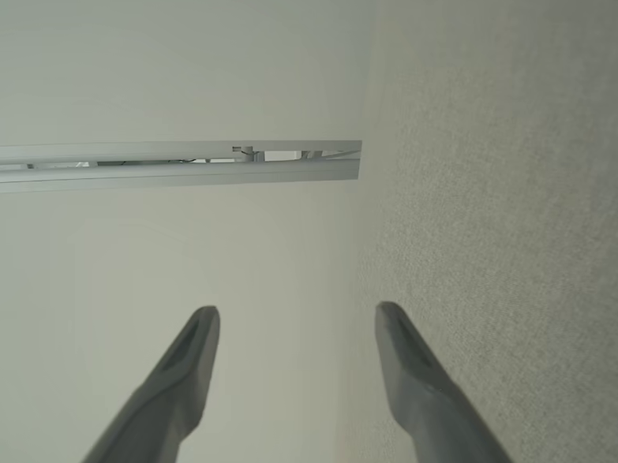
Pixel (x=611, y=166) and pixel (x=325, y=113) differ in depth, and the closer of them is pixel (x=611, y=166).
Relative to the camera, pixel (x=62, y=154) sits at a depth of 639 mm.
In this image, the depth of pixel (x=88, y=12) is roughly 583 mm.
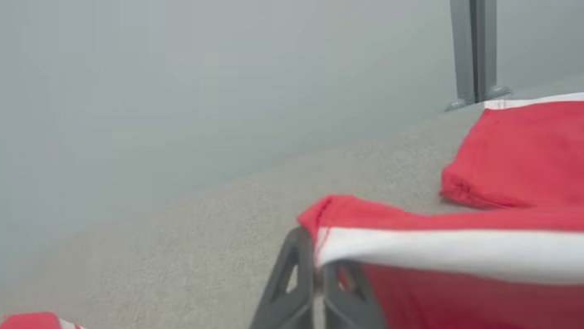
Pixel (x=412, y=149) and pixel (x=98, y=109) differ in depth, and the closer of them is pixel (x=412, y=149).
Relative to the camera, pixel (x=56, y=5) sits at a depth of 568 mm.
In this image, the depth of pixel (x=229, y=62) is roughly 618 mm.
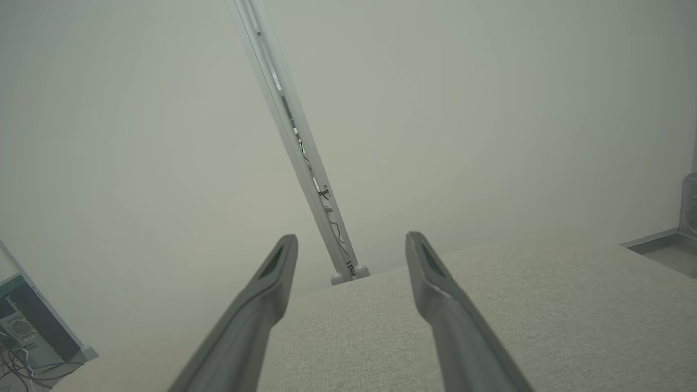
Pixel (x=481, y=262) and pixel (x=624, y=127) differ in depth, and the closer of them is pixel (x=481, y=262).
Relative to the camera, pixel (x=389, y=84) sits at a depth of 632 mm.
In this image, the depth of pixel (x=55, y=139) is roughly 664 mm.
